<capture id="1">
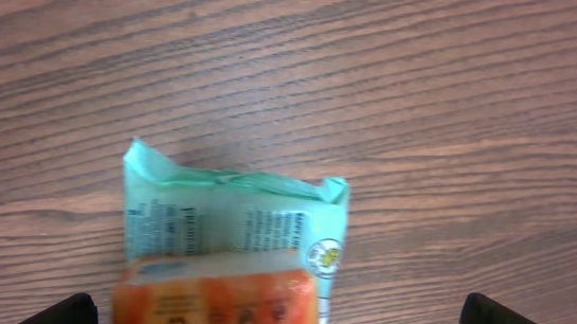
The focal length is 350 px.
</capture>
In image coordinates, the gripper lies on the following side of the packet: right.
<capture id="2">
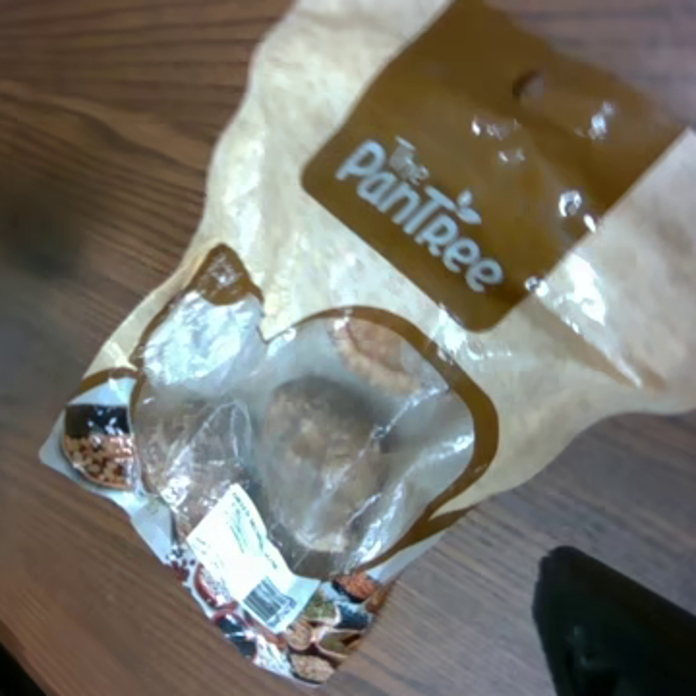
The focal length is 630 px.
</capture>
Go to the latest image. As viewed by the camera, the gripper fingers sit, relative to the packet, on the left.
